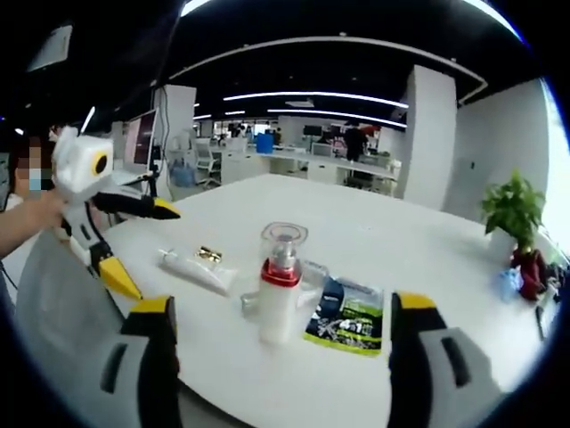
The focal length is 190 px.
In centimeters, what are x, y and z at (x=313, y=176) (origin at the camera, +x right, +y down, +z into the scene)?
(41.5, -48.6, 246.0)

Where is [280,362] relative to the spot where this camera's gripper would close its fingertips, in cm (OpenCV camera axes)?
(-1.5, 13.3, 5.3)

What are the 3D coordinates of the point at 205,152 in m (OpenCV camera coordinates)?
(-1.490, -1.173, 3.242)

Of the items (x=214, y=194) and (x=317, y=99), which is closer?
(x=214, y=194)

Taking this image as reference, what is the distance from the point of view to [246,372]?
0.16 meters

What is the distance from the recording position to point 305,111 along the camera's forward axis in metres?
5.07

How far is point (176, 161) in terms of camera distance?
3625 millimetres

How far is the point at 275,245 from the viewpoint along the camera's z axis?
0.16m

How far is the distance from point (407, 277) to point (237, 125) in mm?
5562

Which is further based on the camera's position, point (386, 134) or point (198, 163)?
point (386, 134)

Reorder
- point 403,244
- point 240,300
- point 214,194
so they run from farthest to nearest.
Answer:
1. point 214,194
2. point 403,244
3. point 240,300

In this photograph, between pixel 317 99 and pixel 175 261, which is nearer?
pixel 175 261

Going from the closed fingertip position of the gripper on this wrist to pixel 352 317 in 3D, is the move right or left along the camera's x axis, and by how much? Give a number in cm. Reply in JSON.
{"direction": "right", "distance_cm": 9.7}

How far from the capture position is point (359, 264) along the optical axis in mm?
389

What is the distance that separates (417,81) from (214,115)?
17.881 ft

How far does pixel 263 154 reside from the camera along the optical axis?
9.293 feet

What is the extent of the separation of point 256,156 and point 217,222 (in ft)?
8.04

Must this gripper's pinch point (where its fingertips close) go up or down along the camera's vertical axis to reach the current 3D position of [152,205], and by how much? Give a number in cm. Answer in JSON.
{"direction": "up", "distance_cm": 6.6}

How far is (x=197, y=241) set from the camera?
432mm

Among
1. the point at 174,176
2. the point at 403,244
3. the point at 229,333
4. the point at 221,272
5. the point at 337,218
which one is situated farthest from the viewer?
the point at 174,176

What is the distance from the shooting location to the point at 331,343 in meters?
0.21

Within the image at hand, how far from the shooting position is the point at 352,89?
11.711ft

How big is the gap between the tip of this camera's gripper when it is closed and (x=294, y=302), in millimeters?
65

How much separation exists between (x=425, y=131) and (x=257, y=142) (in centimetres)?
262.3

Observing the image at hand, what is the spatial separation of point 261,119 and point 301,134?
1.33 m

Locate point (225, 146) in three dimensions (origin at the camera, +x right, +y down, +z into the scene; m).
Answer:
(-1.060, -1.232, 3.205)

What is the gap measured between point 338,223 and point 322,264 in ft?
0.78
